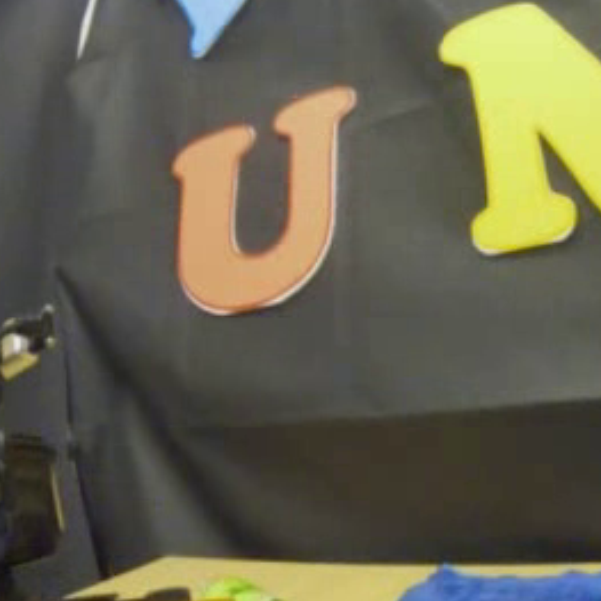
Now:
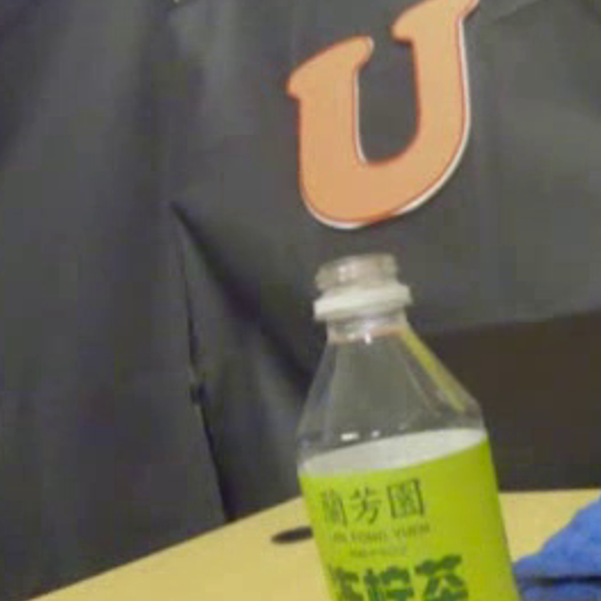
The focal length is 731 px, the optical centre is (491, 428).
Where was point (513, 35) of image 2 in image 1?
[383, 140]
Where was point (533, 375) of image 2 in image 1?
[374, 466]
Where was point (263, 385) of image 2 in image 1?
[137, 449]
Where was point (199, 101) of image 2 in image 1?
[91, 166]
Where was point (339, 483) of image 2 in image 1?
moved
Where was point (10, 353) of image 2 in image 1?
out of view
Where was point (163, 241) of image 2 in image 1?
[47, 302]
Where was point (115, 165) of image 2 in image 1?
[7, 224]
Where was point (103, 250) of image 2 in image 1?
out of view
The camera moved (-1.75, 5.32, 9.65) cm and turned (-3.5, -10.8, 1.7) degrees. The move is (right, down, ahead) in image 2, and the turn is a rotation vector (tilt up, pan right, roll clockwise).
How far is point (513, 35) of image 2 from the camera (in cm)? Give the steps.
Same point in image 1: (383, 140)
Lens distortion: too large to triangulate
Estimated depth ≈ 66.3 cm
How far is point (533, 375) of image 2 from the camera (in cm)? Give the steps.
Same point in image 1: (374, 466)
Lens distortion: too large to triangulate
Estimated depth ≈ 69.5 cm
